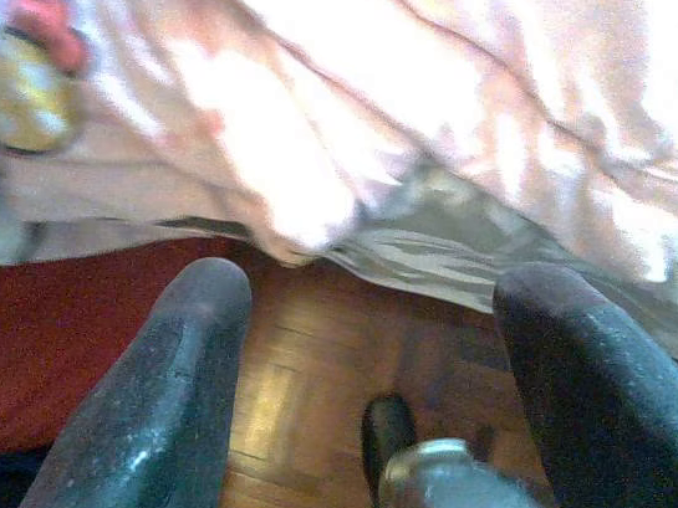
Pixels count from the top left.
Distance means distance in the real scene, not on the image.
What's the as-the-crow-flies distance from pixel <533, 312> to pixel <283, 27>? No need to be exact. approx. 153 millimeters
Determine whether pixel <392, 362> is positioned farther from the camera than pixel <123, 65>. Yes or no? yes
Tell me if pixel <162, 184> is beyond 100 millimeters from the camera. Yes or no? yes
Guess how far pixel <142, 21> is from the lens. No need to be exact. approx. 189 millimeters
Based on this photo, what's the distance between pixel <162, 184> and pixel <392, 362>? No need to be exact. approx. 496 millimeters
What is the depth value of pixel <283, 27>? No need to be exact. approx. 191 millimeters
